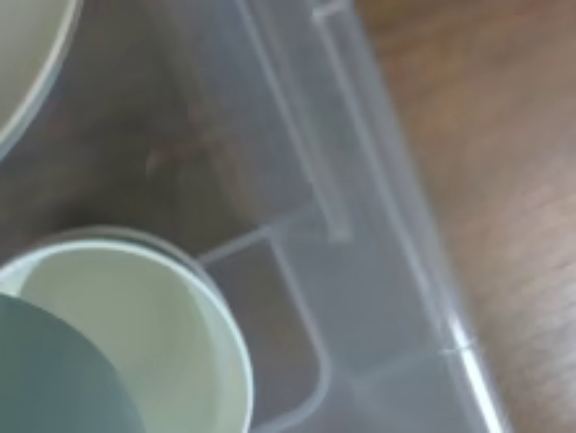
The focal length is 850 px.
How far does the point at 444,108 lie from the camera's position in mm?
332

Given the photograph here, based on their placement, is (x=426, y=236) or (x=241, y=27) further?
(x=426, y=236)

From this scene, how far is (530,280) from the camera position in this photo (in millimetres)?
348

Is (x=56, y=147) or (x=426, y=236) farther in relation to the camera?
(x=426, y=236)

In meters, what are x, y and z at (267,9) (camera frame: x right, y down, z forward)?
(-0.009, -0.073, 0.315)

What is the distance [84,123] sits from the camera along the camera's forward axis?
30.6 centimetres

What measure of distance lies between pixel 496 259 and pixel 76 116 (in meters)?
0.17

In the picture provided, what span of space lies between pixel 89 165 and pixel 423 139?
0.411 feet

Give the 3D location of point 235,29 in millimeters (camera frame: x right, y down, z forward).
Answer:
(-20, -66, 314)

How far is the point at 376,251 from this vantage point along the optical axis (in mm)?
334

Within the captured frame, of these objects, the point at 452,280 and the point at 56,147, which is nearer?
the point at 56,147

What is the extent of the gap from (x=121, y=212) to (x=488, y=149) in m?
0.14

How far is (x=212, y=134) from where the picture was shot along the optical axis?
0.32 metres

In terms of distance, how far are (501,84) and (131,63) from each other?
0.454 feet

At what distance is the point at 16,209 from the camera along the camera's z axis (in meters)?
0.30

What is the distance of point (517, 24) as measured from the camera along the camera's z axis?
1.097 feet

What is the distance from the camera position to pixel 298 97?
321 millimetres

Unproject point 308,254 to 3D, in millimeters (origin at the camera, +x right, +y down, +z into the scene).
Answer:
(7, 15, 328)

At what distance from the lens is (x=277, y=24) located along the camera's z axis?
0.32 m
